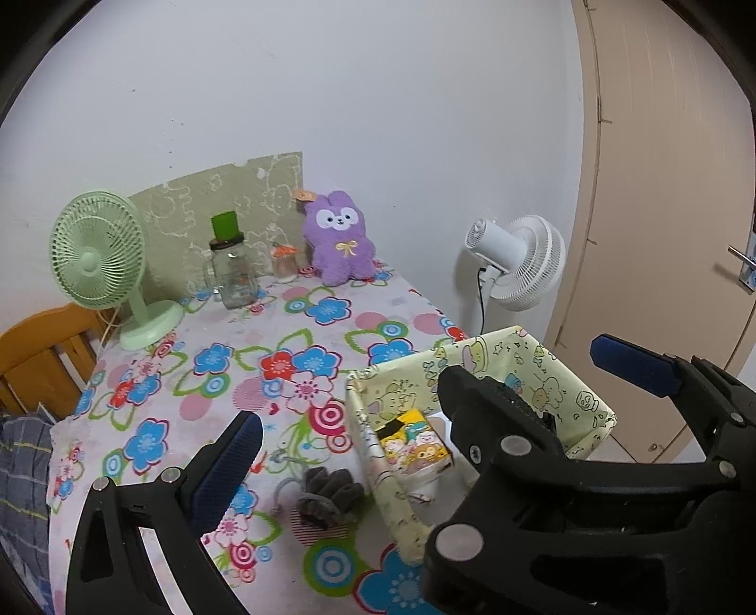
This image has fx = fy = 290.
open gripper how much for the purple plush bunny in mm? Format: JSON
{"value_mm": 115}

nearer the camera? the purple plush bunny or the white floor fan at (x=523, y=255)
Format: JSON
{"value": "purple plush bunny"}

